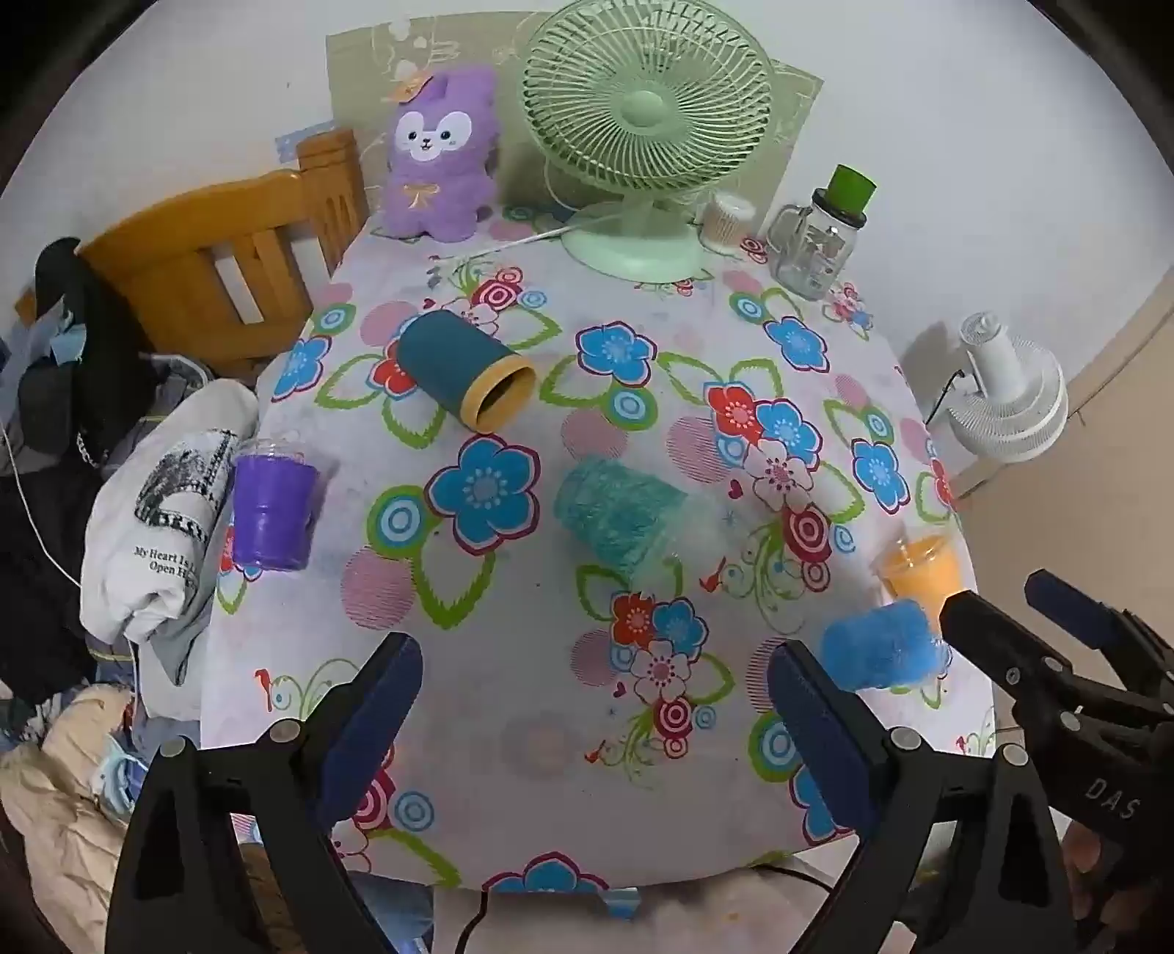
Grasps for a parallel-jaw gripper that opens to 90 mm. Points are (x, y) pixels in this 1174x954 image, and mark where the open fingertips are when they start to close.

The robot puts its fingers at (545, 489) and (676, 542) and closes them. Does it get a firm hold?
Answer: Yes

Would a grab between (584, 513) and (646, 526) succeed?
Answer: No

